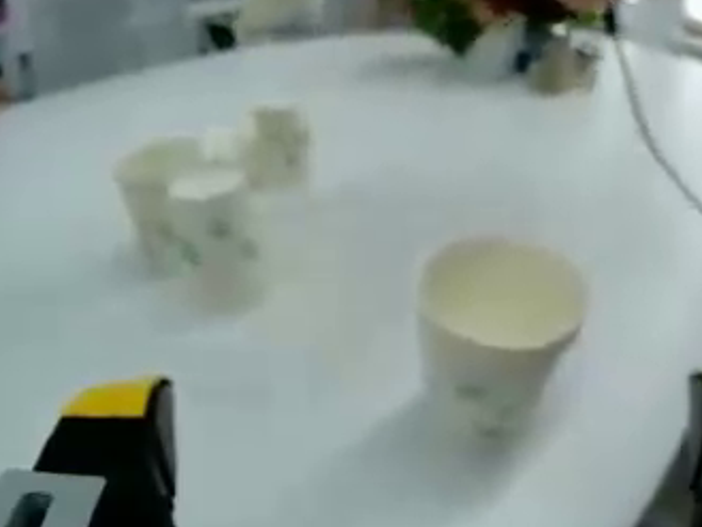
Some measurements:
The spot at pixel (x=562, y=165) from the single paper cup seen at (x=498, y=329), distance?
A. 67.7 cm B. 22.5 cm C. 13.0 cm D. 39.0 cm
D. 39.0 cm

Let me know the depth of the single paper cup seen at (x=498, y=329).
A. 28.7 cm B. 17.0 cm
B. 17.0 cm

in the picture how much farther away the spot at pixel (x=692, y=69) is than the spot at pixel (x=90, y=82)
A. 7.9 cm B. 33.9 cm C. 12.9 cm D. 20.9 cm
D. 20.9 cm

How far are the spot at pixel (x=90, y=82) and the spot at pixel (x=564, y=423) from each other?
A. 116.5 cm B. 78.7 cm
A. 116.5 cm

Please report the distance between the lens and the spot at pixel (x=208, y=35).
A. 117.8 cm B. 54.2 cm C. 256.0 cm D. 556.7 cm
C. 256.0 cm

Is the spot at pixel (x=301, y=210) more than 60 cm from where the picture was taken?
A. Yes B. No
B. No

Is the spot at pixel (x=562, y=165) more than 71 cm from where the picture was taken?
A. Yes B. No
B. No

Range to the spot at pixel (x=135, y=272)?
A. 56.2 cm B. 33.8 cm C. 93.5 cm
B. 33.8 cm

